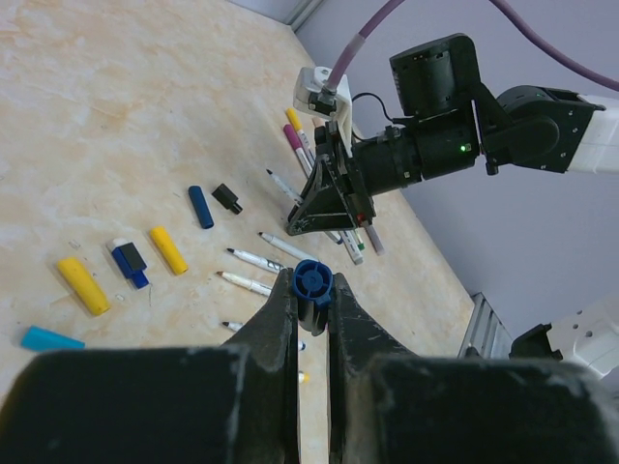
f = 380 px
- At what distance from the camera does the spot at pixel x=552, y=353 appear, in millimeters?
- It's roughly 455 millimeters from the lens.
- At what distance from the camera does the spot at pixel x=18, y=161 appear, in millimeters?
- It's roughly 260 millimeters from the lens.
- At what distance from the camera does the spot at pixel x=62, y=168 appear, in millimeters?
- It's roughly 280 millimeters from the lens.
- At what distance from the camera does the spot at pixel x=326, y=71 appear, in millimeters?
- It's roughly 338 millimeters from the lens.
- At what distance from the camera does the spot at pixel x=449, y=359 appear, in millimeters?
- It's roughly 34 millimeters from the lens.
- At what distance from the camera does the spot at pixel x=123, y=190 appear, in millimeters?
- It's roughly 309 millimeters from the lens.
